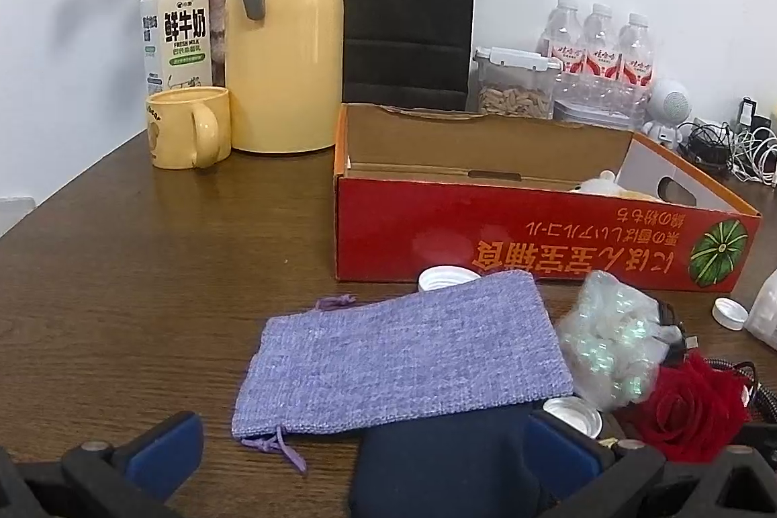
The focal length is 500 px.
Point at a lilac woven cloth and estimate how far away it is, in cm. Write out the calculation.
Pixel: (476, 344)
Endpoints: (244, 381), (553, 330)
Size in the image = √((553 - 244)² + (381 - 330)²) = 313 px
True size ≈ 14.2 cm
Depth = focal length × true size / size in the image = 500 × 14.2 / 313 = 22.7 cm
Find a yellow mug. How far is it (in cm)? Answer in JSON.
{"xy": [189, 129], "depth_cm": 47.6}
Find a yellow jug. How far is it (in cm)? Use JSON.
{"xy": [283, 5], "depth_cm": 46.0}
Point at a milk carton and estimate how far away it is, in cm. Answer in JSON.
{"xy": [174, 8], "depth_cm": 52.3}
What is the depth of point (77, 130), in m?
0.78
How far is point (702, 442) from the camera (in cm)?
16.8
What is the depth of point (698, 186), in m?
0.37
